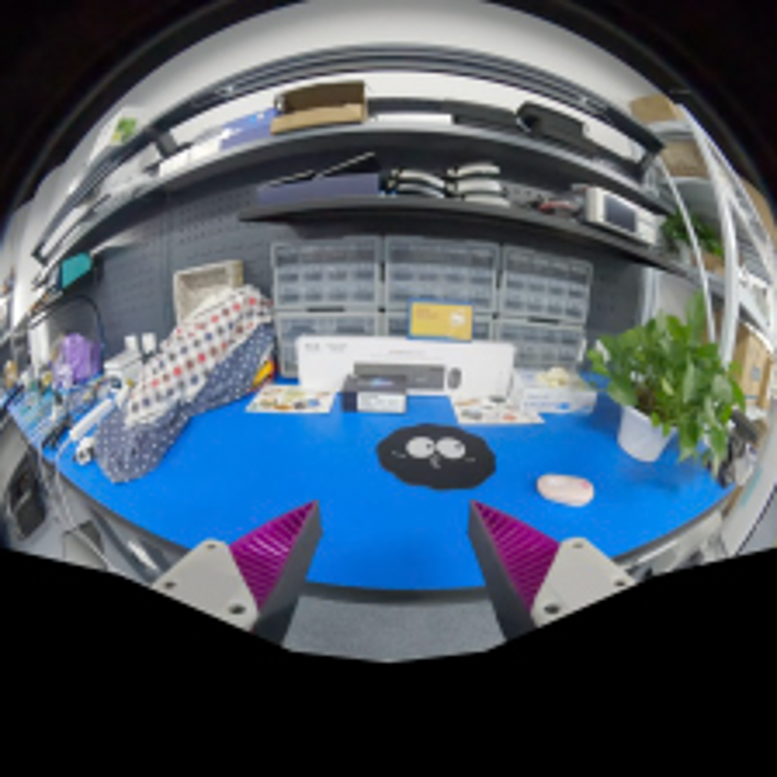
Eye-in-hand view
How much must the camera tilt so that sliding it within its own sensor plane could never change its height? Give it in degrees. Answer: 65°
